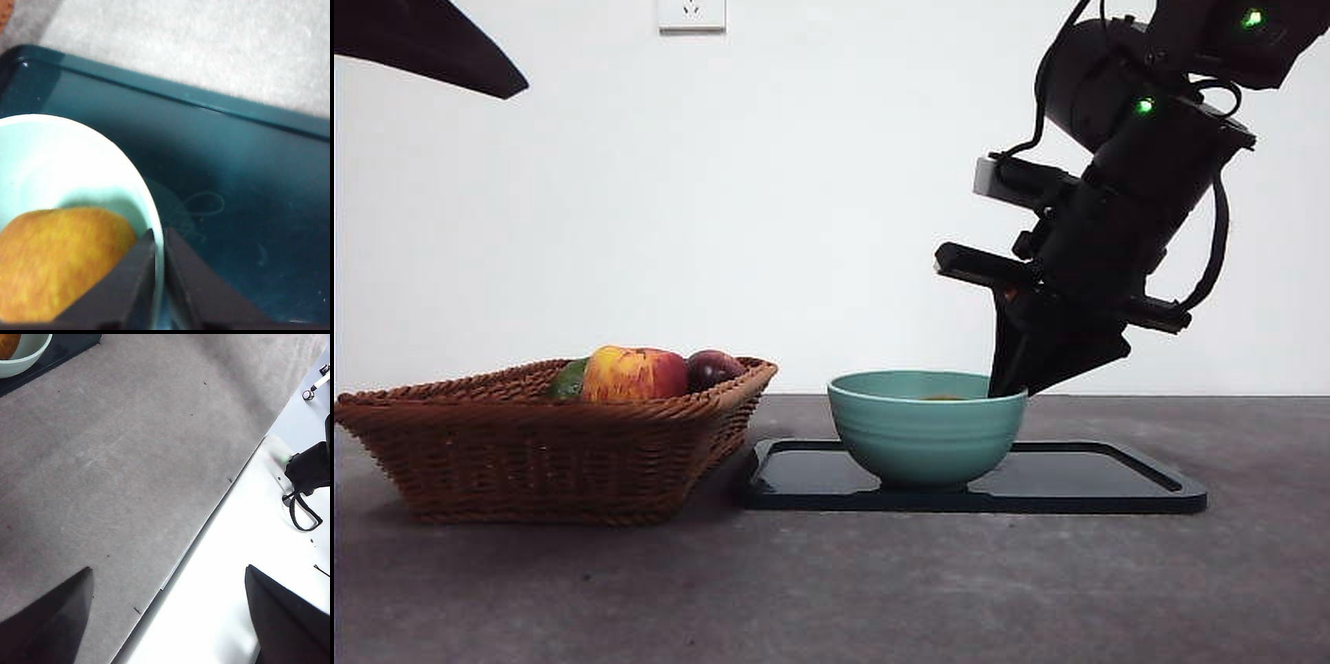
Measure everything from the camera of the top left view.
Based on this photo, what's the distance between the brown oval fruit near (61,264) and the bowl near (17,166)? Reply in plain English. I'd say 6.2 centimeters.
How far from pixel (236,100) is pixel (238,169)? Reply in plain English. Roughly 4.0 centimeters in a straight line.
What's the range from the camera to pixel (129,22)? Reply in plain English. Close to 20.9 centimeters.
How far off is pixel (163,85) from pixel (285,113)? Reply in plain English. They're about 7.1 centimeters apart.
